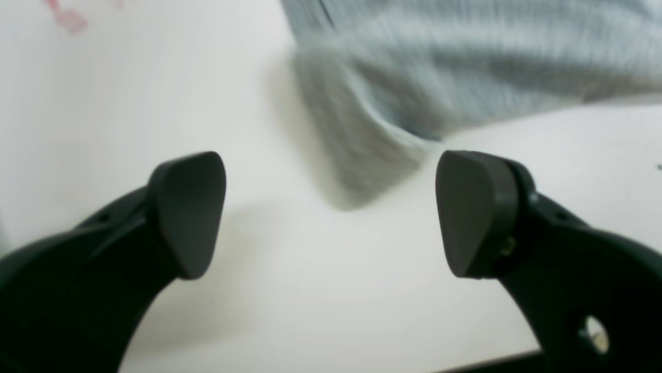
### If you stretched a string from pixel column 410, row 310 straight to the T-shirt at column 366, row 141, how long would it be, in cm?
approx. 12.7cm

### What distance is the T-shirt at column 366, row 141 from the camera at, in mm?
approx. 207mm

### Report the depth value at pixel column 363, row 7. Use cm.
approx. 19.6cm

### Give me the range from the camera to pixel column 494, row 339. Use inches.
approx. 8.0in

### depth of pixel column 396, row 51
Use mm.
approx. 195mm

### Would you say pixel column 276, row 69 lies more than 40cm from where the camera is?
nope

